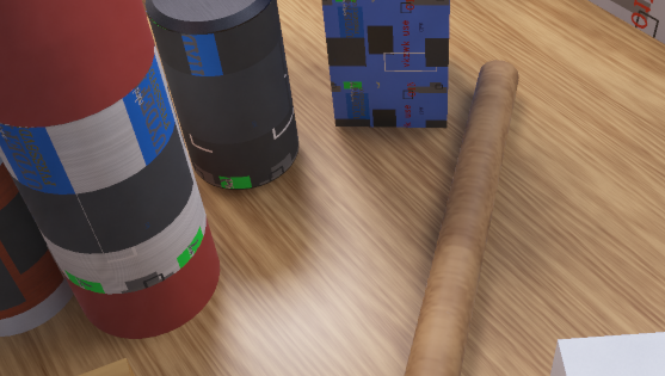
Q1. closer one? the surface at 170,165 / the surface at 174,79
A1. surface at 170,165

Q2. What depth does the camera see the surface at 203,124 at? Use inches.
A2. 17.7

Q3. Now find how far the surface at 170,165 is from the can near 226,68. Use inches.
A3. 2.9

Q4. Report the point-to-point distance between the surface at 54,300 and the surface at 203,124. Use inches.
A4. 4.7

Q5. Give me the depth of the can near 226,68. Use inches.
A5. 16.4

